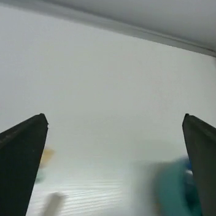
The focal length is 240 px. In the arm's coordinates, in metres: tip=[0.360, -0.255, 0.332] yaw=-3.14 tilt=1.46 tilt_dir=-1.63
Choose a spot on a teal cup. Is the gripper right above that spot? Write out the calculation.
Teal cup: pixel (175, 197)
Going straight down, the gripper lands at: (23, 197)
Error right in the image ~ 0.248 m
Error up in the image ~ 0.007 m
Image right, in the arm's axes = (cos(yaw), sin(yaw)) = (cos(-3.14), sin(-3.14)) = (-1.000, -0.002)
Image up, in the arm's axes = (-sin(yaw), cos(yaw)) = (0.002, -1.000)
Move = error right * image right + error up * image up = 0.248 * (-1.000, -0.002) + 0.007 * (0.002, -1.000) = (-0.248, -0.007) m
Goal = tip + move = (0.360, -0.255) + (-0.248, -0.007) = (0.112, -0.262) m
Length of the move = sqrt((-0.248)**2 + (-0.007)**2) = 0.248 m
Lined up (within 0.02 m)? 0.248 >= 0.02, so no
